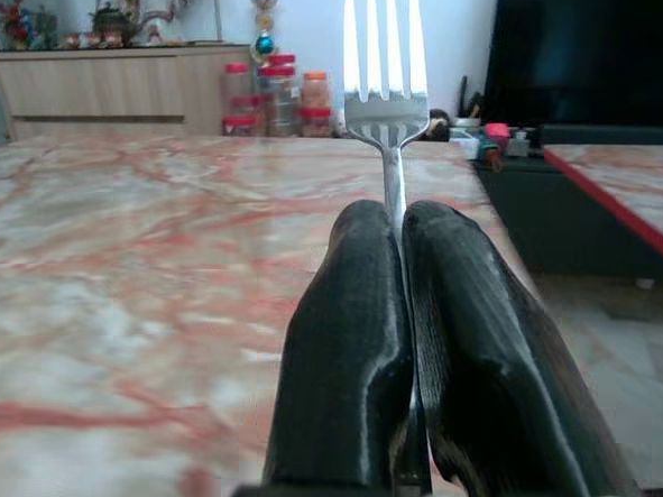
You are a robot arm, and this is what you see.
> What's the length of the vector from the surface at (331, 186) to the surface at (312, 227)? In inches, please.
About 5.7in apart.
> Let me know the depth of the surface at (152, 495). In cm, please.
20.9cm from the camera.
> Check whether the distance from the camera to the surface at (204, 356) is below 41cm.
yes
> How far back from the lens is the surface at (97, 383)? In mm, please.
I'd estimate 277mm.
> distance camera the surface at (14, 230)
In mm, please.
The surface at (14, 230) sits about 509mm away.
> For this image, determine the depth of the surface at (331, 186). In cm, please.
Around 62.5cm.
